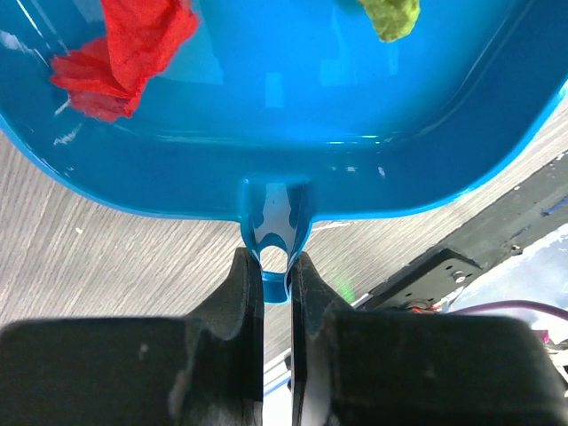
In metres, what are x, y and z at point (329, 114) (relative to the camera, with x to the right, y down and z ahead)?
(0.013, -0.030, 0.104)

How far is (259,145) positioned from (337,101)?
0.027 metres

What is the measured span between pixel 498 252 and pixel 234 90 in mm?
279

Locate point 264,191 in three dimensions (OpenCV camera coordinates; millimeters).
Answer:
(-6, -7, 106)

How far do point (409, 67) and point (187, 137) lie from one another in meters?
0.067

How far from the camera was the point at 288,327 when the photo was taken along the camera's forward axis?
294 mm

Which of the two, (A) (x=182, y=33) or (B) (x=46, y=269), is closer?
(A) (x=182, y=33)

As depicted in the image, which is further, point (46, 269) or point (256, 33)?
point (46, 269)

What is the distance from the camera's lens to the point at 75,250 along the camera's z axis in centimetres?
15.6

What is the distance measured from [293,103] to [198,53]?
29 millimetres

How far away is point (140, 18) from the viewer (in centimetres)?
7.6

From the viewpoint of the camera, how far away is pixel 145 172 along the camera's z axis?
100 millimetres

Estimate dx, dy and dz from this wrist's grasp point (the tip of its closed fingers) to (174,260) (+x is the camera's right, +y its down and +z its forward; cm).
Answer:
(-5.4, 0.6, 3.3)

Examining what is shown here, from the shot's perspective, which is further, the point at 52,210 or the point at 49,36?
the point at 52,210

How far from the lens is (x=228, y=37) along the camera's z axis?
0.289 feet

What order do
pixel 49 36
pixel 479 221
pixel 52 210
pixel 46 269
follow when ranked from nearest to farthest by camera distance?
1. pixel 49 36
2. pixel 52 210
3. pixel 46 269
4. pixel 479 221

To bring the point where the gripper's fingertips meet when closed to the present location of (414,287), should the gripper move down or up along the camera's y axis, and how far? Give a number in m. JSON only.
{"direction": "down", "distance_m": 0.044}

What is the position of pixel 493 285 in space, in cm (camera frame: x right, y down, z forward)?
(21.7, 7.3, 35.8)

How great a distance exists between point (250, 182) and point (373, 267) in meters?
0.175

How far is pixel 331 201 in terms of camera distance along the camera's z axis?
0.097 metres

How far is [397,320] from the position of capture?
3.5cm

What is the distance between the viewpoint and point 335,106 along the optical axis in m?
0.102

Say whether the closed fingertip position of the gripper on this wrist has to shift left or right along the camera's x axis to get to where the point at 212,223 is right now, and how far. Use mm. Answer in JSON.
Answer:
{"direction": "left", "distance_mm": 32}

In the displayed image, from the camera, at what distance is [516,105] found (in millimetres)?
77

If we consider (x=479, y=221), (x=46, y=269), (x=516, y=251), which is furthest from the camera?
(x=516, y=251)

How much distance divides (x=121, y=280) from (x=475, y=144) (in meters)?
0.172

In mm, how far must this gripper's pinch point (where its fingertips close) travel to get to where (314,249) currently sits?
67
